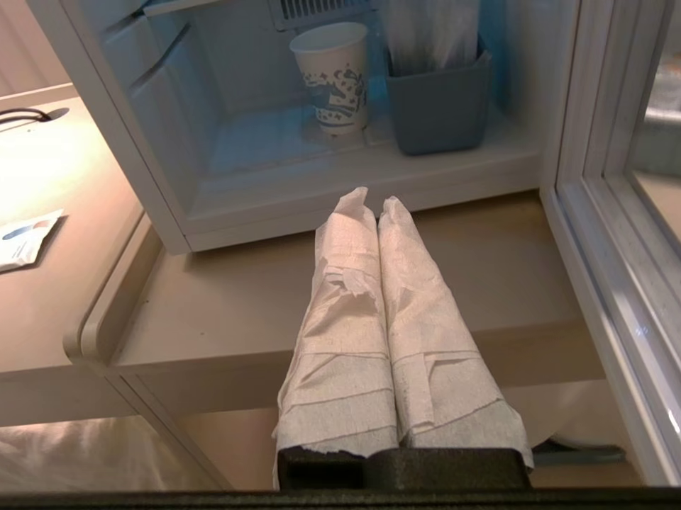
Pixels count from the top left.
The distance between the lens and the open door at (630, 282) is 0.26 metres.
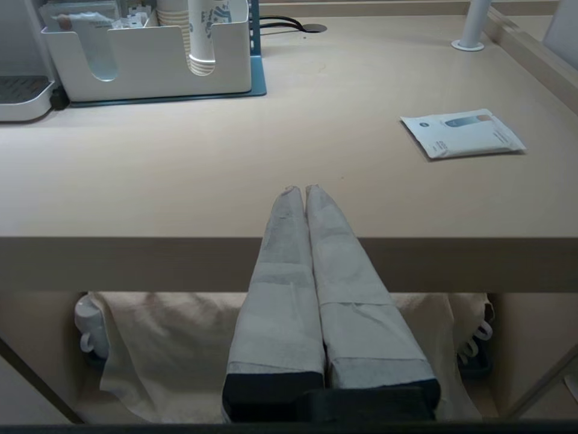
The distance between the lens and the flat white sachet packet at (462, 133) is 0.52 metres.
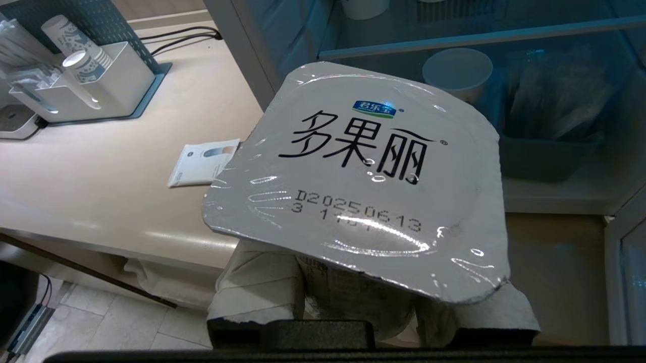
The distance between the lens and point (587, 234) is 0.38 metres.
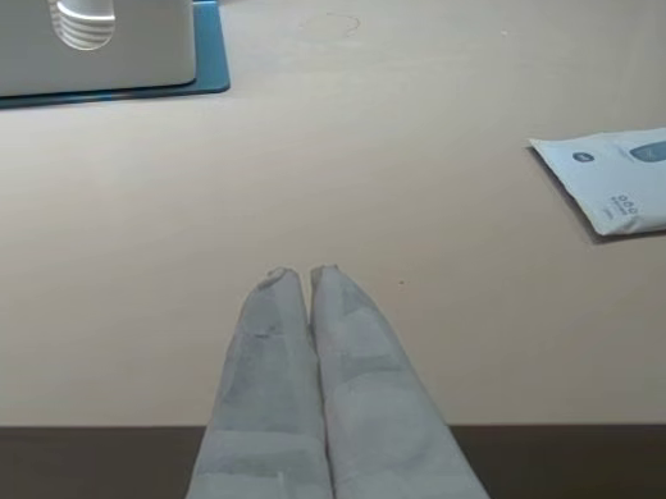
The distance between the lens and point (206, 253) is 0.44 metres.
